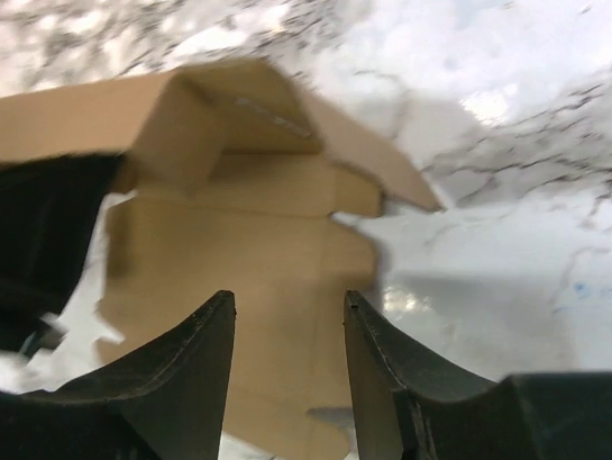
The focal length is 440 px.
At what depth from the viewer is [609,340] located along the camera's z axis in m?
0.132

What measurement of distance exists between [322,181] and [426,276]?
55 millimetres

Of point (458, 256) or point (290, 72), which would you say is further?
point (290, 72)

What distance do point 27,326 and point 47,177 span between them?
6.4 cm

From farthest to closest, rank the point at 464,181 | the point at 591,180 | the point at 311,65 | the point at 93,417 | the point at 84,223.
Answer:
the point at 84,223 → the point at 311,65 → the point at 464,181 → the point at 591,180 → the point at 93,417

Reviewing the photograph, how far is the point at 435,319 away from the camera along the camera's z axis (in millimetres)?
162

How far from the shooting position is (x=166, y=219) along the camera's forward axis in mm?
229

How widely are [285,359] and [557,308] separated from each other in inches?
4.38

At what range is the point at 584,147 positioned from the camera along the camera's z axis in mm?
128

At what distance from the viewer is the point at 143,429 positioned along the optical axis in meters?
0.066

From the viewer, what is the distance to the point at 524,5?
13.1 cm

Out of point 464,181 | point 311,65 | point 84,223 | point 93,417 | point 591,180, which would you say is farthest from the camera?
point 84,223

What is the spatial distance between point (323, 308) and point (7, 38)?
28.8cm

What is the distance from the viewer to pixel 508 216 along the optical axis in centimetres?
14.3

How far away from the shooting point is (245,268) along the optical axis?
204 millimetres

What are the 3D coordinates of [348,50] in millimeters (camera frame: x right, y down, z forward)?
(16, -66, 164)

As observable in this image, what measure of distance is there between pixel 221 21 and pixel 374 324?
0.153 metres

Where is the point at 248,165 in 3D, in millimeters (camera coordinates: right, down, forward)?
(-25, -28, 196)

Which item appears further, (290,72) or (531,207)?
(290,72)

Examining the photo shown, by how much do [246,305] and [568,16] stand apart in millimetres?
161

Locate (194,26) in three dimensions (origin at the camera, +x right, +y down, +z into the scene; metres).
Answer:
(-0.051, -0.093, 0.204)

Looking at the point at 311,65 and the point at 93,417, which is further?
the point at 311,65

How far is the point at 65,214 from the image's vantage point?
0.652 feet
